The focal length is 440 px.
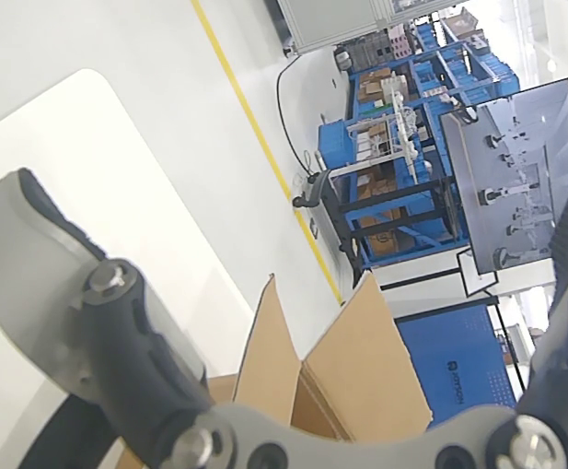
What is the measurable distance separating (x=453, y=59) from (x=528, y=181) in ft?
10.29

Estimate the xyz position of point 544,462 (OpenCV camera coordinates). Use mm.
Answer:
(34, 30, 57)

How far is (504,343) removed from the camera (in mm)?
3888

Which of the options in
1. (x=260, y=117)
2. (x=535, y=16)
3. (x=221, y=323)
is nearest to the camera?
(x=221, y=323)

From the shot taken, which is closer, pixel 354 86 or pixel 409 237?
pixel 409 237

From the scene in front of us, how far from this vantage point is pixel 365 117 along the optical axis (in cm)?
412.5

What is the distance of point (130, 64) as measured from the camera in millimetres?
1620

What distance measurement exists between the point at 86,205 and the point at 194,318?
197 millimetres

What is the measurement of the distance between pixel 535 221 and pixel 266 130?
6.262ft

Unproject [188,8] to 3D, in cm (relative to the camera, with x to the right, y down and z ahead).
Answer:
(-48.2, -109.5, 210.5)

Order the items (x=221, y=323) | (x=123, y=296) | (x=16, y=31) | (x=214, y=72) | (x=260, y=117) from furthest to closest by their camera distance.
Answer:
(x=260, y=117), (x=214, y=72), (x=16, y=31), (x=221, y=323), (x=123, y=296)

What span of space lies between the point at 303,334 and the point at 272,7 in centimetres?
254.6

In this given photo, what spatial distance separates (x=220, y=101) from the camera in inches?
87.85

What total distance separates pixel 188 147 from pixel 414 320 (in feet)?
10.08

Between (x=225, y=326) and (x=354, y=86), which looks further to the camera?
(x=354, y=86)

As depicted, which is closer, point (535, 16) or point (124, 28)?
point (124, 28)

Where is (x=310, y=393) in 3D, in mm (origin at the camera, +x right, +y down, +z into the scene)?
(28, 156, 470)

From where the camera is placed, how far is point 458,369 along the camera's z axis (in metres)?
3.68

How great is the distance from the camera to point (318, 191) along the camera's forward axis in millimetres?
2933

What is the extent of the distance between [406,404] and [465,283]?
3223 mm

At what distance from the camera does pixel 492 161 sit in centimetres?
259.5

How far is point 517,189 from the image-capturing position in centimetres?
268.4

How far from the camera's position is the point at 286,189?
280.4cm
